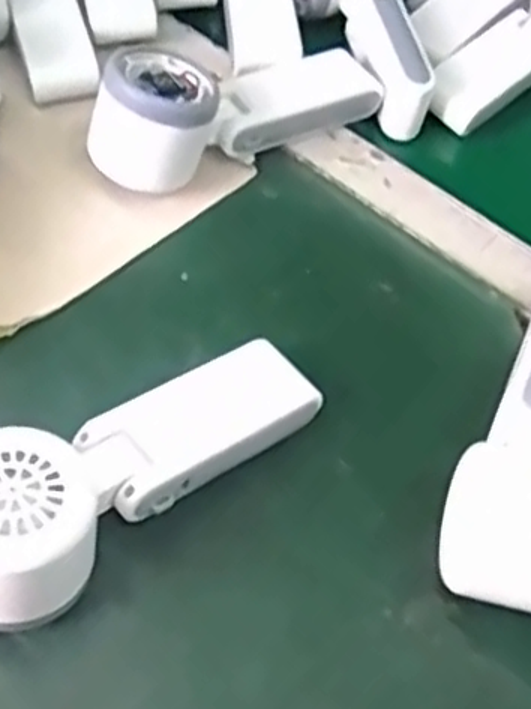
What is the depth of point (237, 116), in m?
0.469
